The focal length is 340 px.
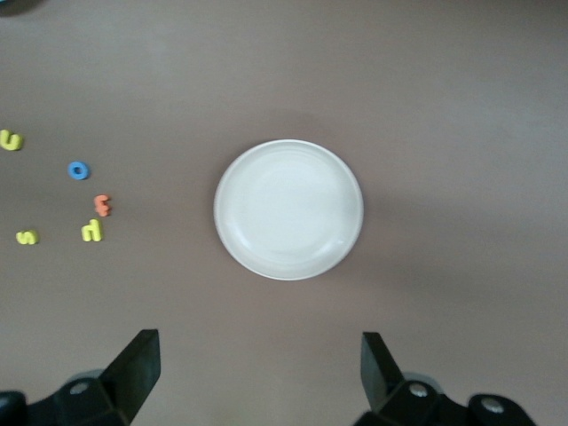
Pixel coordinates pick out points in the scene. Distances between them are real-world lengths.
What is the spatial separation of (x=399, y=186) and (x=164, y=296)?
0.389 m

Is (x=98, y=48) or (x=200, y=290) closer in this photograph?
(x=98, y=48)

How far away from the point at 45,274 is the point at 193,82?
37.3 centimetres

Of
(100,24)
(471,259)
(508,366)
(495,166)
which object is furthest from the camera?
(508,366)

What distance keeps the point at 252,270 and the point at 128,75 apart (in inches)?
12.21

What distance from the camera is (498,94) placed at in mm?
444

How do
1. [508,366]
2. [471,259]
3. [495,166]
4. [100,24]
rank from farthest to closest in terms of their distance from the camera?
[508,366]
[471,259]
[495,166]
[100,24]

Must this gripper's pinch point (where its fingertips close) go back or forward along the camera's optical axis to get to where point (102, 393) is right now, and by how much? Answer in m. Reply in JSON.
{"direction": "back", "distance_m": 0.057}

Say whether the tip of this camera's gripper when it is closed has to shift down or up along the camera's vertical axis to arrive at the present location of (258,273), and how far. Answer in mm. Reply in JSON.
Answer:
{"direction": "down", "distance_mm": 26}

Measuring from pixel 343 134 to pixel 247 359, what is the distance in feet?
1.266

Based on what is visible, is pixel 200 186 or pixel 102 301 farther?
pixel 102 301

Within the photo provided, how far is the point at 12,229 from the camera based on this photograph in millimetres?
504

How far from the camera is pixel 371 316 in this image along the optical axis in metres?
0.533

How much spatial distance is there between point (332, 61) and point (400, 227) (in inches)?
9.68

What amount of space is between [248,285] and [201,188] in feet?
0.531

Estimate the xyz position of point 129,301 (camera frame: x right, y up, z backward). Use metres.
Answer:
(-0.246, -0.136, -0.535)

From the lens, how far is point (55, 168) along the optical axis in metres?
0.479

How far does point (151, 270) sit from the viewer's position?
52.0 cm

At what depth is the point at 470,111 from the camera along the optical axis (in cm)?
45.0

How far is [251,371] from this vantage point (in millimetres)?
566

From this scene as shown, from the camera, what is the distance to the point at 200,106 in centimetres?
45.4

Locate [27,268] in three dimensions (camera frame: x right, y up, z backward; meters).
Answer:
(-0.398, -0.083, -0.522)

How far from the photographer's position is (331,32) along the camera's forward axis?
1.403 ft

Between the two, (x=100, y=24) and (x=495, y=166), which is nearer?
(x=100, y=24)

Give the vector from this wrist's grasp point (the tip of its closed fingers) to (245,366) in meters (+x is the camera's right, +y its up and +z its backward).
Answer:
(-0.056, -0.190, -0.399)

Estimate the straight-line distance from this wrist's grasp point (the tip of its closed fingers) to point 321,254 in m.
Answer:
0.340

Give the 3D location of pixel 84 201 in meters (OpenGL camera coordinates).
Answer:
(-0.291, 0.019, -0.492)
